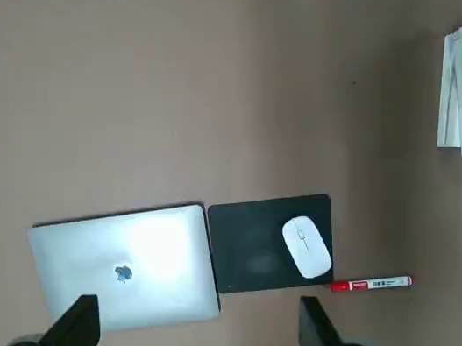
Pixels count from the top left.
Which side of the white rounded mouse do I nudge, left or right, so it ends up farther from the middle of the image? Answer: Left.
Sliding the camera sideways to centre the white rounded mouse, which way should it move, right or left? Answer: Right.
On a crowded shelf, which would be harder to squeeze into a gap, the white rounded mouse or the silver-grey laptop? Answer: The silver-grey laptop.
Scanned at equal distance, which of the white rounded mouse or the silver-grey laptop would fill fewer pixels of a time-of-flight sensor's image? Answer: The white rounded mouse.
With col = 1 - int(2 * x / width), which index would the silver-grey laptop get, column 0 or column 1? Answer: Column 1.
